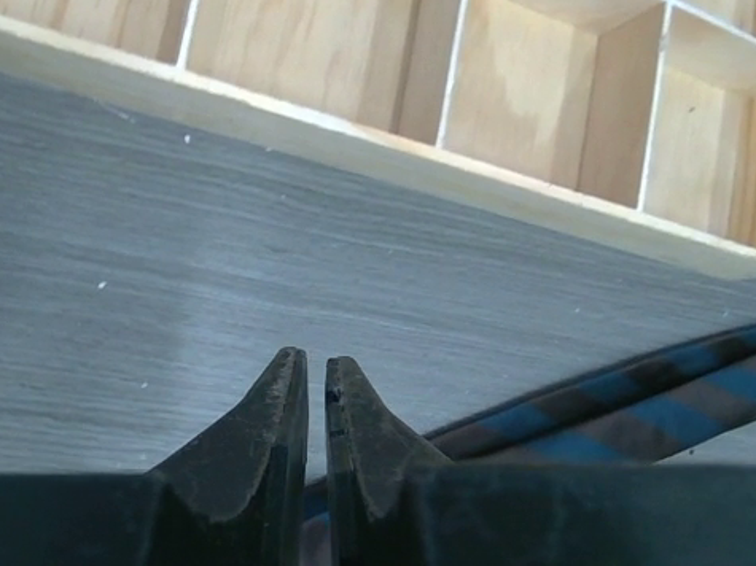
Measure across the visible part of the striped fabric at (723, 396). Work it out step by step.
Actual span ≈ 5.2 cm
Edge pixels: (708, 338), (732, 429)
Apparent span = √((732 − 708)² + (429 − 338)²) = 94 px
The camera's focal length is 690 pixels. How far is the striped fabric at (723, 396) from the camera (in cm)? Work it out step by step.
Distance from the camera = focal length × actual span ÷ apparent span = 690 × 5.2 ÷ 94 = 38.2 cm
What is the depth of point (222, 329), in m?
0.302
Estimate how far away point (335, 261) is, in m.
0.320
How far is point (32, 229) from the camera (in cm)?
27.7
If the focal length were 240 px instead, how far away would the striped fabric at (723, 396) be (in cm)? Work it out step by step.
Distance from the camera = focal length × actual span ÷ apparent span = 240 × 5.2 ÷ 94 = 13.3 cm
